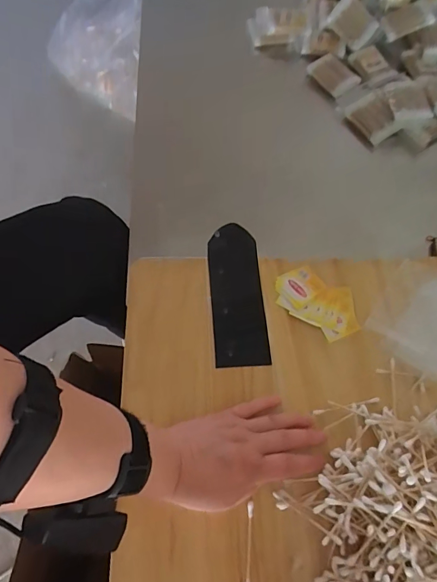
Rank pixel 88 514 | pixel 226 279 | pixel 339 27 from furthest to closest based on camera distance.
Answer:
pixel 339 27 > pixel 226 279 > pixel 88 514

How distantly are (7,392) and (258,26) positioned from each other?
2.538ft

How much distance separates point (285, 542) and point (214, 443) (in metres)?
0.113

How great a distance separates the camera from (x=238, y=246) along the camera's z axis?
49.5 centimetres

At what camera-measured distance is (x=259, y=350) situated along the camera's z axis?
0.441 metres

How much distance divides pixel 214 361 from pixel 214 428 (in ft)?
0.255

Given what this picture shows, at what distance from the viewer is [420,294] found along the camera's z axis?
46.2cm

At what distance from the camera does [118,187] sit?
43.84 inches

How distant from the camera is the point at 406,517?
320mm

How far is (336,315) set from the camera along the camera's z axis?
0.459m

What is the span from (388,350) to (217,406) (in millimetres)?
199

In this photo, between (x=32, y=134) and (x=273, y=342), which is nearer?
(x=273, y=342)

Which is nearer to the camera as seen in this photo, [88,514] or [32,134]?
[88,514]

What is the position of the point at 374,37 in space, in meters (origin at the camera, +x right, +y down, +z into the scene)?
(0.268, -0.434, 0.688)

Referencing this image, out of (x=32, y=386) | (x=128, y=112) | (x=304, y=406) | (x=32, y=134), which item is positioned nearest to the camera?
(x=32, y=386)

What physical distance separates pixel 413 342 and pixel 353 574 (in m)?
0.236

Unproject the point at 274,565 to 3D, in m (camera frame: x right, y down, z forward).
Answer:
(0.051, 0.249, 0.359)

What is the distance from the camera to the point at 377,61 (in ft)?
2.211

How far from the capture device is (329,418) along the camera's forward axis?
41.1cm

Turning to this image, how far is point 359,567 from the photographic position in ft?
1.093

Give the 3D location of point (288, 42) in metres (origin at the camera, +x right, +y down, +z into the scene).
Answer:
(0.123, -0.435, 0.706)

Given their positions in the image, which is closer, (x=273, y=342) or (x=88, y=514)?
(x=88, y=514)

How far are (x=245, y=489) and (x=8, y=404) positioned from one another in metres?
0.235
